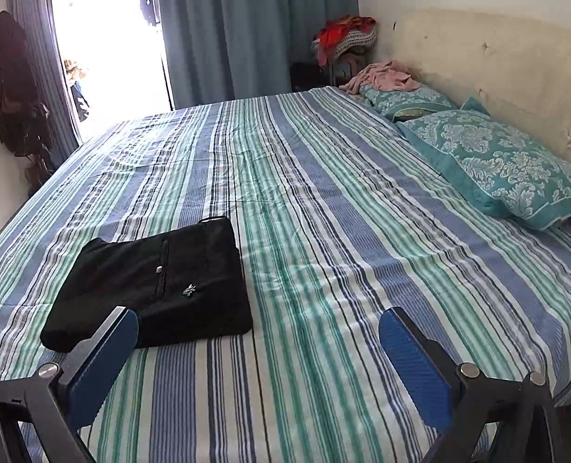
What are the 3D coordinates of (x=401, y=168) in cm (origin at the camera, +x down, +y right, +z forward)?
(-17.6, 33.6, 75.6)

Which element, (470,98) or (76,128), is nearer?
(470,98)

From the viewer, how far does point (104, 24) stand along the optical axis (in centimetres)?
203.4

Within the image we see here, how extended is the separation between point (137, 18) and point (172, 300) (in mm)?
3305

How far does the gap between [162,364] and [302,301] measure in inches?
8.51

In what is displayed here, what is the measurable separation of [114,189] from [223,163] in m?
0.36

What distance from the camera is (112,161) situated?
0.95m

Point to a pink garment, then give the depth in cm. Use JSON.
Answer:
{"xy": [382, 76], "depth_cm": 127.2}

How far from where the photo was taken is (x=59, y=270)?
1.551 ft

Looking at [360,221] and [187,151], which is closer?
[360,221]

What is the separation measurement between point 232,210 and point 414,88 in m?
1.08

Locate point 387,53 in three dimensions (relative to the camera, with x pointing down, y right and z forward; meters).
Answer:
(-1.334, 0.812, 1.755)

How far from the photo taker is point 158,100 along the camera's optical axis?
2560 millimetres

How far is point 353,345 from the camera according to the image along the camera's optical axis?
33.9 centimetres

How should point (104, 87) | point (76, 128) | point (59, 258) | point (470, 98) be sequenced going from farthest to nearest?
point (104, 87)
point (76, 128)
point (470, 98)
point (59, 258)

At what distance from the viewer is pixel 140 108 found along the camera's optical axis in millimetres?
2666

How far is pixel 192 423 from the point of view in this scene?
254 mm

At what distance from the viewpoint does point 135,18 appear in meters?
2.11
